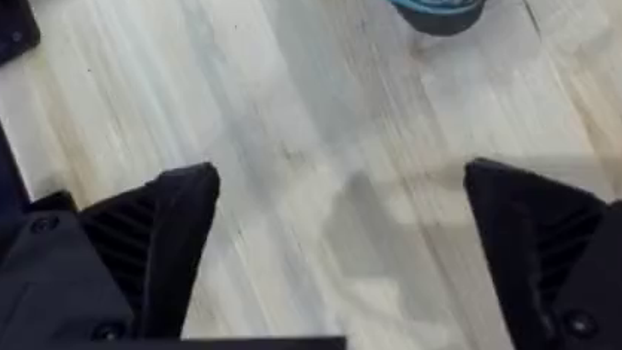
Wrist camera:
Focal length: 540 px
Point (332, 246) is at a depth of 17 in.
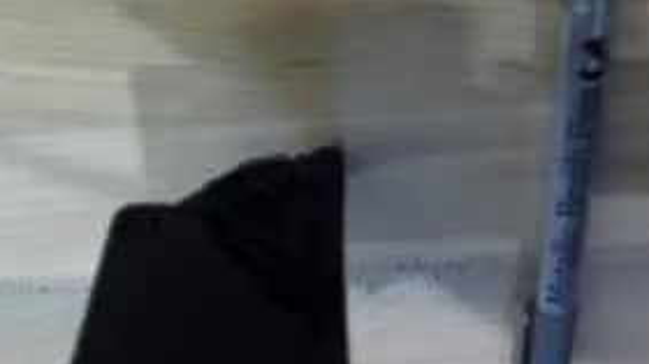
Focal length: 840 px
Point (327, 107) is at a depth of 8 in.
